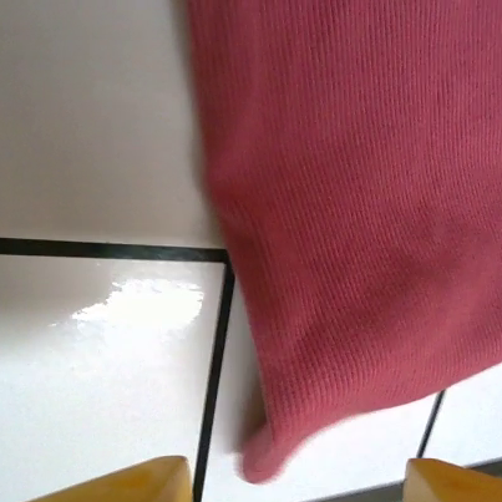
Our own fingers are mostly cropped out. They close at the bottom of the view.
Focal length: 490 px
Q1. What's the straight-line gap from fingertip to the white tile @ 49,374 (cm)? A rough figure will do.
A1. 7

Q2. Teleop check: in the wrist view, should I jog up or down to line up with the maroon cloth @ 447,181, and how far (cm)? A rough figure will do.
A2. up by 4

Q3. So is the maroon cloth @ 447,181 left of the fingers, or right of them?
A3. right

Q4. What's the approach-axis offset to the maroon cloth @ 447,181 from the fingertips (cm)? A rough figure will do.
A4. 9

